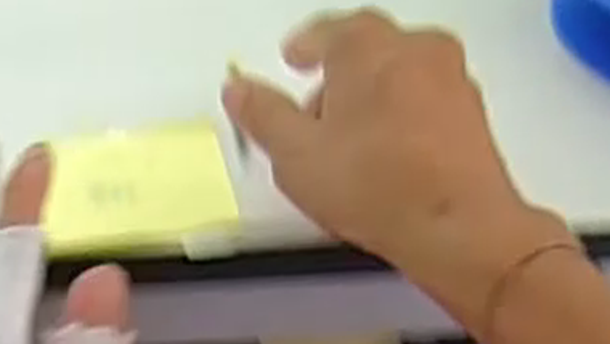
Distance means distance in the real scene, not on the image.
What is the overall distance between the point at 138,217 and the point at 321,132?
97 millimetres

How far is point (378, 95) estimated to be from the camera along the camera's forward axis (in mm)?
402

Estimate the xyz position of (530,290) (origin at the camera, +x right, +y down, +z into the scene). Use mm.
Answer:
(63, 33, 352)

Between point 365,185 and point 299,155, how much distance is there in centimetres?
3.3

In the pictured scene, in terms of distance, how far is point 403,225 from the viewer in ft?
1.272

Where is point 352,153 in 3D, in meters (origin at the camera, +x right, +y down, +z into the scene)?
(0.015, -0.006, 0.398)

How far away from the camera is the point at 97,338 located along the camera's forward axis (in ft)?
1.289

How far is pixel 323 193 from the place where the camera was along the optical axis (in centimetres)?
41.0

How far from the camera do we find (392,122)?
39.5 cm

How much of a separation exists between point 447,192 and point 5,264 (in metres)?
0.144

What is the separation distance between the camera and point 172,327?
1.221 m

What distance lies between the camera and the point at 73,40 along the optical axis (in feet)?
2.376

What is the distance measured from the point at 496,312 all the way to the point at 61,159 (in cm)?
22.1

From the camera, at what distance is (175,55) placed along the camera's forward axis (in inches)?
28.98

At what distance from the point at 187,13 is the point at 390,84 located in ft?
1.163

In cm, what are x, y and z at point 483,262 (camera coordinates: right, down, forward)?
(5.3, 2.7, 37.2)

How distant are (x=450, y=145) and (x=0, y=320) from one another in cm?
15.3

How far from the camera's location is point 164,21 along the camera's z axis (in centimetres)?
73.8
